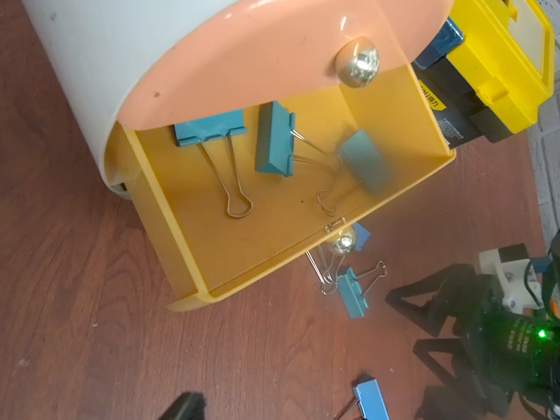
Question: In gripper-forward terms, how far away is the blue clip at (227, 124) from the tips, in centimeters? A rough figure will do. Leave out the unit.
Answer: 17

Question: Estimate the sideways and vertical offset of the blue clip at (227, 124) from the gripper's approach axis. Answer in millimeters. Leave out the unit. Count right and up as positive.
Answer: [-64, 33]

